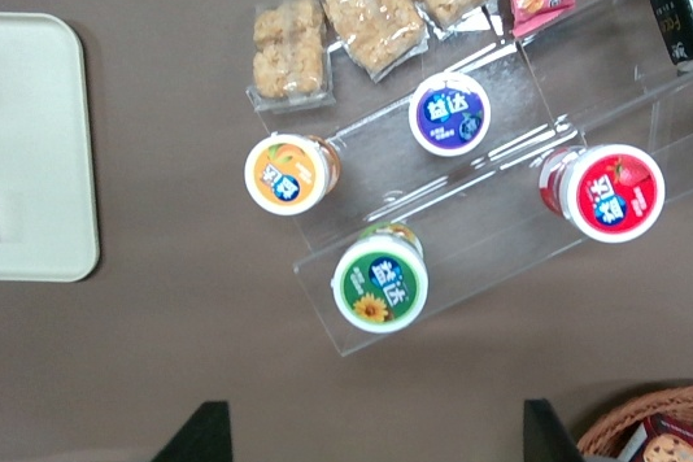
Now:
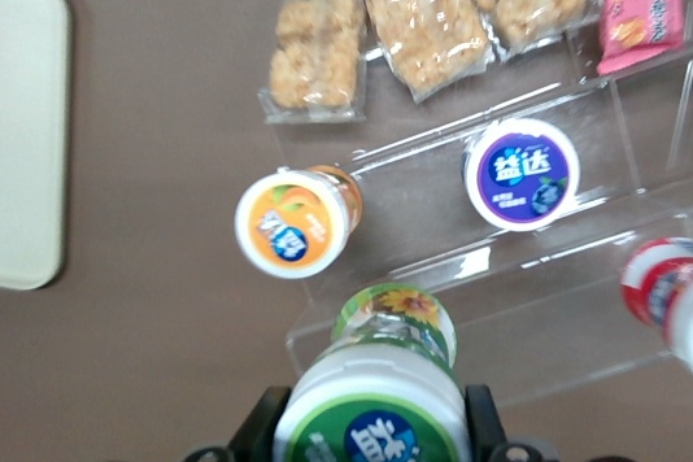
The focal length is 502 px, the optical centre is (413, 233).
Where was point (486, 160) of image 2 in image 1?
[421, 105]
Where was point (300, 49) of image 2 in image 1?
[274, 50]
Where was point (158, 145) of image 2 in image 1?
[168, 146]
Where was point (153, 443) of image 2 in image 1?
[193, 399]
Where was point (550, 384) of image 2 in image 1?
[499, 275]
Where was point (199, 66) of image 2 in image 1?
[193, 76]
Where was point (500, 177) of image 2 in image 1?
[433, 116]
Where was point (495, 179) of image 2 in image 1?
[429, 119]
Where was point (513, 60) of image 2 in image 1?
[447, 37]
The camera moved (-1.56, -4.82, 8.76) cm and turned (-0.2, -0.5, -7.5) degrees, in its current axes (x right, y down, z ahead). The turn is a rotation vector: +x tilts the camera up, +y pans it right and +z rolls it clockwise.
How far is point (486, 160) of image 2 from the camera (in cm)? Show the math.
Same point in image 1: (421, 105)
Lens distortion: small
With the camera's turn undone = (421, 105) rotated by (0.2, 0.5, 7.5) degrees = (442, 106)
Disparity in y = 106 - 160 = -54 px
Pixels from centre = 106 - 233 = -127 px
Depth = (focal length * move down - pixels from centre * move ahead) / disparity = (502 * (-4.82) - (-127) * 8.76) / (-54) = (-2419.64 - (-1112.52)) / (-54) = -1307.12 / (-54) = 24.2 cm
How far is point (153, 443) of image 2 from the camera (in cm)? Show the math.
Same point in image 1: (193, 399)
Lens distortion: small
With the camera's turn undone = (193, 399) rotated by (0.2, 0.5, 7.5) degrees = (179, 367)
Disparity in y = 367 - 443 = -76 px
Pixels from centre = 367 - 233 = 134 px
Depth = (focal length * move down - pixels from centre * move ahead) / disparity = (502 * (-4.82) - 134 * 8.76) / (-76) = (-2419.64 - 1173.84) / (-76) = -3593.48 / (-76) = 47.3 cm
